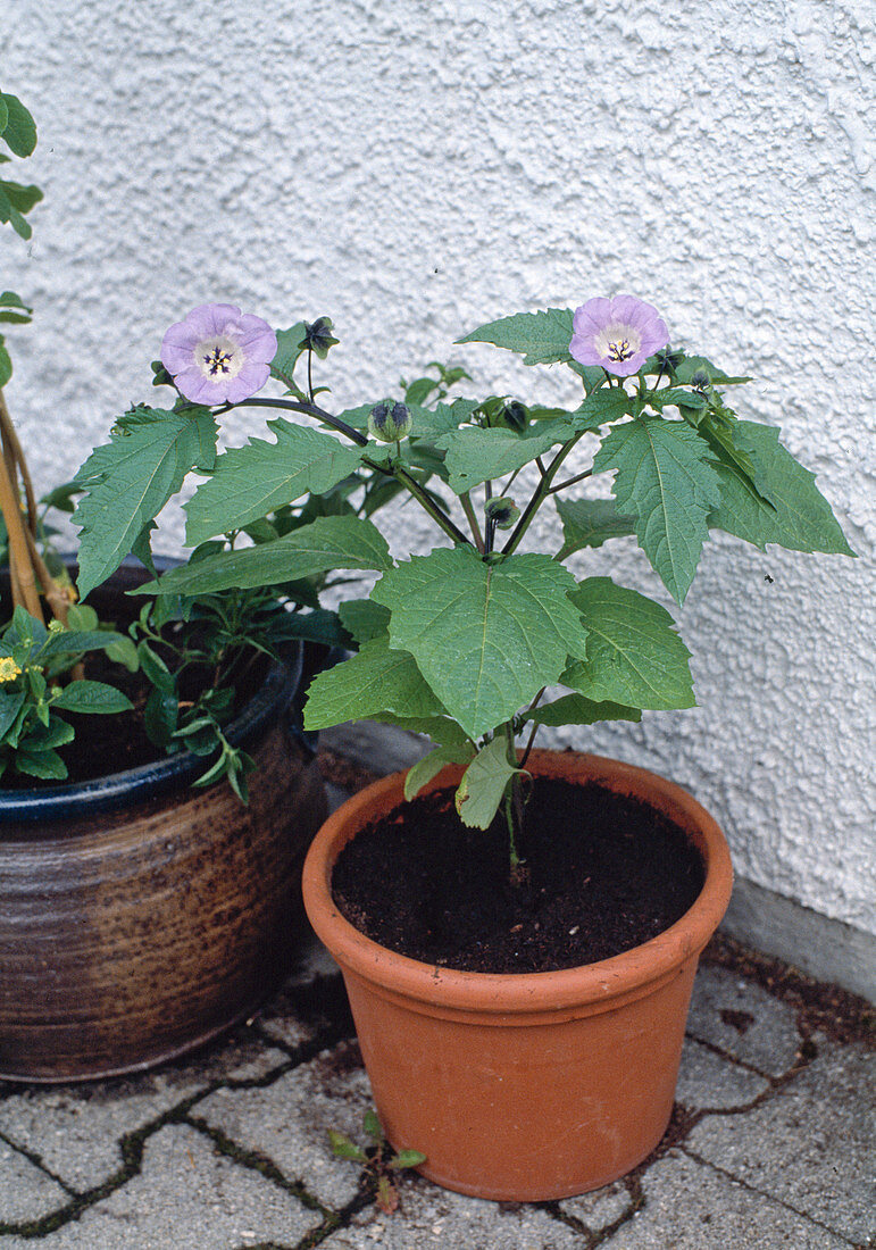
Prompt: What's the camera depth reading for the terracotta pot at pixel <525, 1033>? A rough figure will do. Say it as you would aloud.
Response: Nine hundred fourteen millimetres.

Prompt: What's the camera depth reading for the nicandra physaloides plant at pixel <484, 564>? A rough figure will do. Say it as you would aloud.
Response: Eight hundred eighty-eight millimetres.

Prompt: What's the camera depth reading for the point at <215, 740>? A rough figure will do. Say it as you would aloud.
Response: One thousand fifty-five millimetres.

Prompt: What's the camera depth reading for the point at <841, 307>? A rough figure will do. Say it as you would aloud.
Response: One thousand fourteen millimetres.

Prompt: What's the camera depth reading for the point at <425, 43>? A rough figure will do. Say it as you would aloud.
Response: One thousand one hundred sixty-seven millimetres.

Prompt: What's the camera depth reading for the point at <466, 682>? A rough figure will do. Say it as you would aloud.
Response: Eight hundred ten millimetres.

